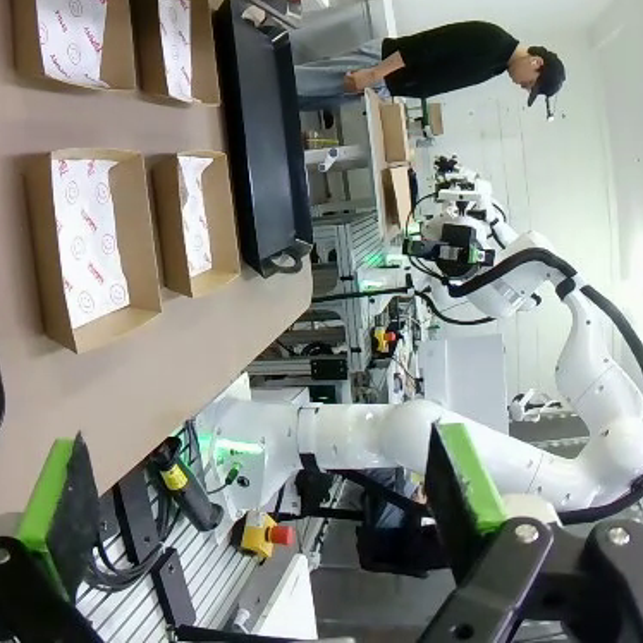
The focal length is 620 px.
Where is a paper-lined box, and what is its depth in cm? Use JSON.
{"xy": [85, 191], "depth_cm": 48.9}
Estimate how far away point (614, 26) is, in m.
3.980
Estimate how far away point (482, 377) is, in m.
2.512
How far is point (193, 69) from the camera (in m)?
0.708
